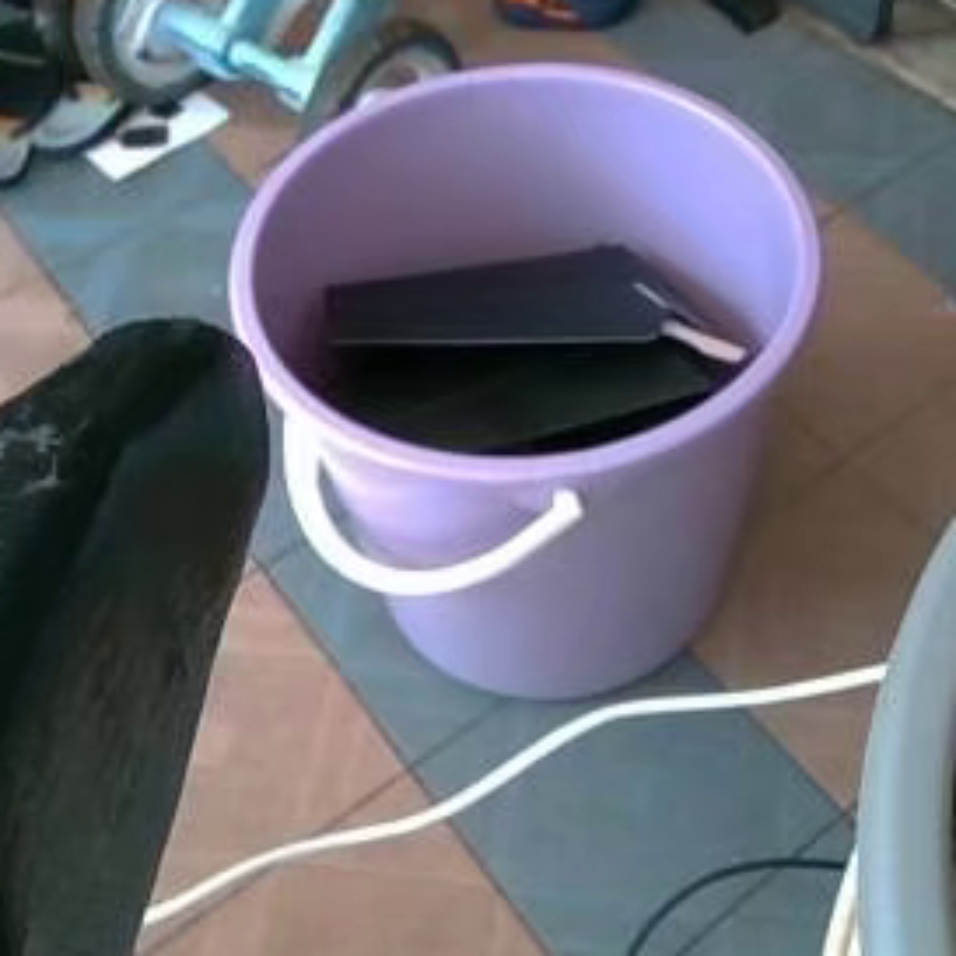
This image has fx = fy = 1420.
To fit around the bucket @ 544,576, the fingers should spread 295mm.
